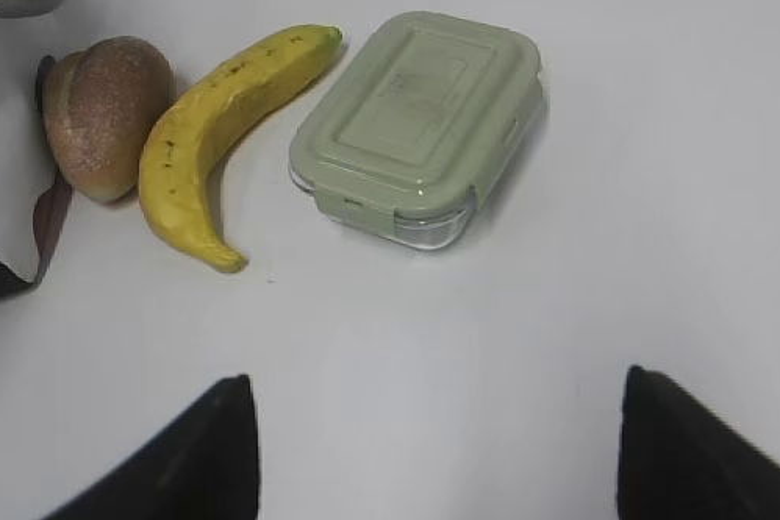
Of the gripper's right or left sides in the wrist camera view, which one has the banana? Format: JSON
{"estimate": "left"}

Is the left half of the image free of the banana? Format: JSON
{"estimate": "no"}

